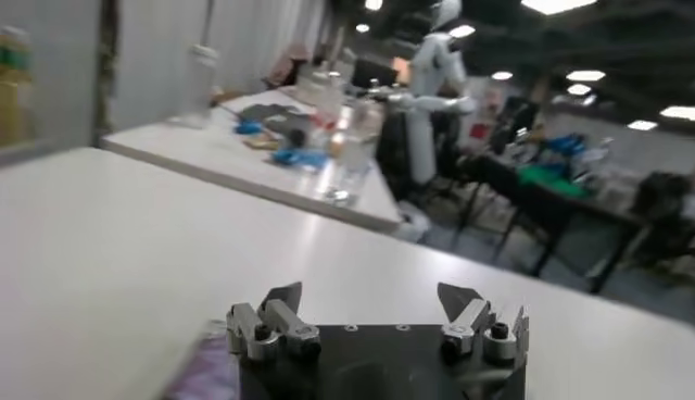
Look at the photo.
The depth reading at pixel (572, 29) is 18.3 feet.
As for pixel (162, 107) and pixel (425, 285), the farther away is pixel (162, 107).
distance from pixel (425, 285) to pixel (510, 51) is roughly 21.3 feet
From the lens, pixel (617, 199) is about 19.0 feet away.
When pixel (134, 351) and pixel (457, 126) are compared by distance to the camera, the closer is pixel (134, 351).
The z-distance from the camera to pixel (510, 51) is 19.2 feet.
